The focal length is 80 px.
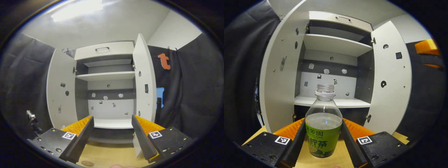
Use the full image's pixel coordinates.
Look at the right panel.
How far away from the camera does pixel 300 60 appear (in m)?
0.464

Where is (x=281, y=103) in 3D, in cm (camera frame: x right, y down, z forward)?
(-16.7, 7.1, 20.2)

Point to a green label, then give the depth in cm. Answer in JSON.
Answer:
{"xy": [323, 128], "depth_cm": 9.6}

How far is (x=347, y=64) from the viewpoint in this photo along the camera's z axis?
2.279 feet

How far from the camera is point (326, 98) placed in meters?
0.120

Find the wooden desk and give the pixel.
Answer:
(339, 153)

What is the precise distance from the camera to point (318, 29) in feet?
1.639

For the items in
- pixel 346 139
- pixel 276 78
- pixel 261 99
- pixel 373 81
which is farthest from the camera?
pixel 373 81

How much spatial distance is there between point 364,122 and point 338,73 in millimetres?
481

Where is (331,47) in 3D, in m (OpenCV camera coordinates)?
(-0.026, -0.311, 0.563)

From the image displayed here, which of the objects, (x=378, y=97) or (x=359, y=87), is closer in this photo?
(x=378, y=97)

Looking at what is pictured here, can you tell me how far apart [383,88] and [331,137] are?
1.287 feet

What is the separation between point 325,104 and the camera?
118mm

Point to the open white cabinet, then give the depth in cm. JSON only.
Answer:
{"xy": [336, 44], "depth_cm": 50.1}

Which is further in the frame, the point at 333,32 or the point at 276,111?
the point at 333,32

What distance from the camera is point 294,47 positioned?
0.821 feet

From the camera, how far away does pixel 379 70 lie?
428 mm

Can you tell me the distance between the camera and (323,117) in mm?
106

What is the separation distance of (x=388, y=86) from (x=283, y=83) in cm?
45.2

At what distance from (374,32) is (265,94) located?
690mm
